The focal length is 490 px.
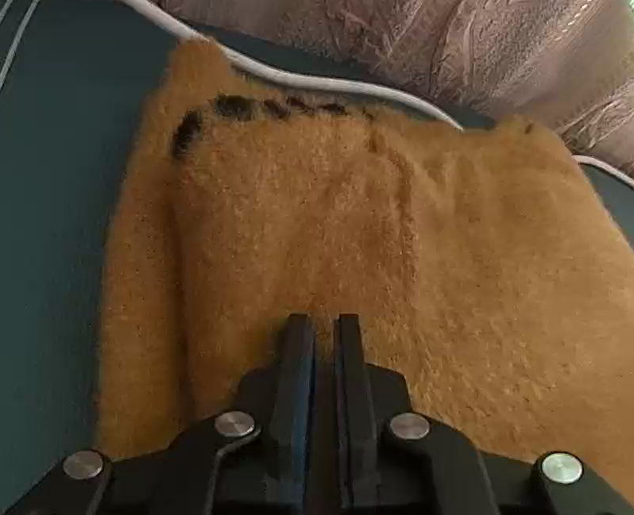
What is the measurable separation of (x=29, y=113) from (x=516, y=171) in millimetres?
208

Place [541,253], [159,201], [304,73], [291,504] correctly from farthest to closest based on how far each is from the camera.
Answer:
[304,73] > [541,253] > [159,201] > [291,504]

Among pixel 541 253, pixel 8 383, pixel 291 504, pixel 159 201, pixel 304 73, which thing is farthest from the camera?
pixel 304 73

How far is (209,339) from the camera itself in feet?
0.377

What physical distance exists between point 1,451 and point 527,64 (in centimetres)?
35.6

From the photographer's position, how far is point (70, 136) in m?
0.161

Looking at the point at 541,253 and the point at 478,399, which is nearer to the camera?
the point at 478,399

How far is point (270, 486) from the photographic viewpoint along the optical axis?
0.228 ft

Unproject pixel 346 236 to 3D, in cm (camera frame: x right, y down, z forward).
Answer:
(0.9, -0.6, 14.3)

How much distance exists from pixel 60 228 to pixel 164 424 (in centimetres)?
7.3

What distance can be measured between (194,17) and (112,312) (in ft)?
0.626

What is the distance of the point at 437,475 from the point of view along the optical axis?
6.9 cm

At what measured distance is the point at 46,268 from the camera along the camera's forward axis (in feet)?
0.426

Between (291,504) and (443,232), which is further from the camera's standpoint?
(443,232)

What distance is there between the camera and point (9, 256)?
4.94 inches

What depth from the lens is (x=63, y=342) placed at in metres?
0.120

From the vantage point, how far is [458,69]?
11.75 inches

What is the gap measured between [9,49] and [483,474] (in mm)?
225

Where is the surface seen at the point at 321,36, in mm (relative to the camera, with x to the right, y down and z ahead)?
(2, -127, 264)

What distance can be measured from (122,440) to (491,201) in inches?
6.18

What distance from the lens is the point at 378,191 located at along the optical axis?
6.27 inches

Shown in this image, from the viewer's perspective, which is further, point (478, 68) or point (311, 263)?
point (478, 68)

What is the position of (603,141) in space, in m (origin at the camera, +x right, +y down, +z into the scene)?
(0.258, -0.097, 0.378)
